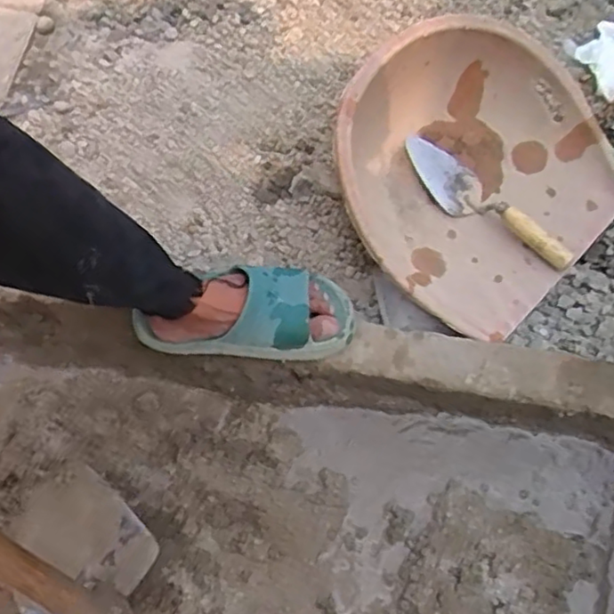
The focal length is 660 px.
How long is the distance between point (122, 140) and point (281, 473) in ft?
2.006

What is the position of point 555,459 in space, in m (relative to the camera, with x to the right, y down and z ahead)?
(0.349, 0.215, 0.927)

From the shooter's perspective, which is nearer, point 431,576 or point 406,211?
point 431,576

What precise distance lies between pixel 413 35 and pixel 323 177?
24.3 cm

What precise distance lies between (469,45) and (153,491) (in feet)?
2.652

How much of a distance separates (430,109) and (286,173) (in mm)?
256

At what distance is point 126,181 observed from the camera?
1076mm

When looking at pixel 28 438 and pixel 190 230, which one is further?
pixel 190 230

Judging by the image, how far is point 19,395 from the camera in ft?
3.295

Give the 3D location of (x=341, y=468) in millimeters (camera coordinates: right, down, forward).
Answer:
(49, 230, 941)

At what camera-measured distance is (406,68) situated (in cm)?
102.2

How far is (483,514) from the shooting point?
0.901 m

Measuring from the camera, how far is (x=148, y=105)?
114.7cm

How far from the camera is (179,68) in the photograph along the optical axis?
1191mm

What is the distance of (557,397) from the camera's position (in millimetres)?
859

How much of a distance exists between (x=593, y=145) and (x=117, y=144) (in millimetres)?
773

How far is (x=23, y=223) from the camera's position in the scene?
0.664 metres

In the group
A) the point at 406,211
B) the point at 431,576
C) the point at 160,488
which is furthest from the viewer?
the point at 406,211

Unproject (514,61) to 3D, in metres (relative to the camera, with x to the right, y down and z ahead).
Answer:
(0.331, -0.391, 1.063)

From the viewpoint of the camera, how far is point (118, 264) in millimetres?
736

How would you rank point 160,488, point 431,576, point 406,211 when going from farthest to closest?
point 406,211 > point 160,488 > point 431,576

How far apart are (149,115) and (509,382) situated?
28.76 inches
